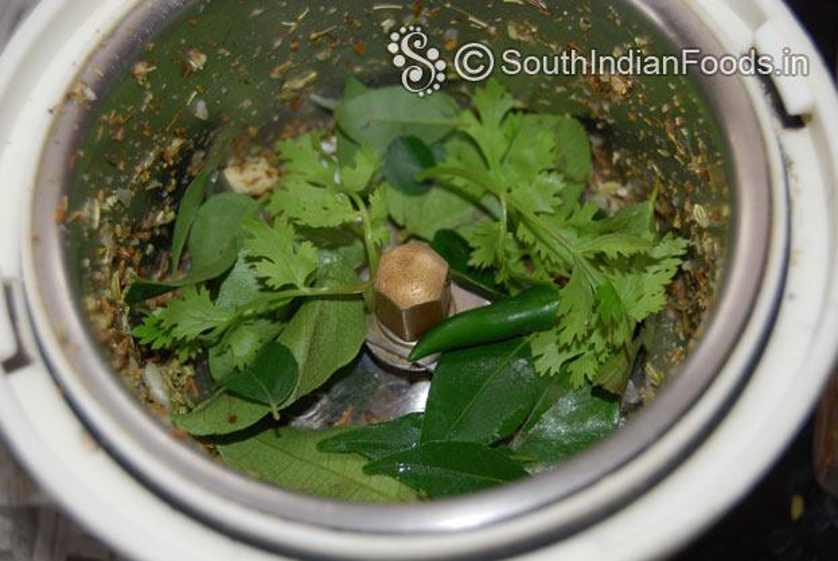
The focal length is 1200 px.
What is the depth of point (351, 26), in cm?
22.0
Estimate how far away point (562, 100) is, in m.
0.225
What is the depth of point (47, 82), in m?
0.185
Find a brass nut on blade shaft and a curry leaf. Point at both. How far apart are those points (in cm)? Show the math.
Brass nut on blade shaft: pixel (412, 291), depth ≈ 20.6 cm
Curry leaf: pixel (310, 466), depth ≈ 20.0 cm
Gap across the image ≈ 3.4 cm
Depth gap = 20.6 - 20.0 = 0.6 cm
Distance = √(gap across the image² + depth gap²) = √(3.4² + 0.6²) = 3.5 cm
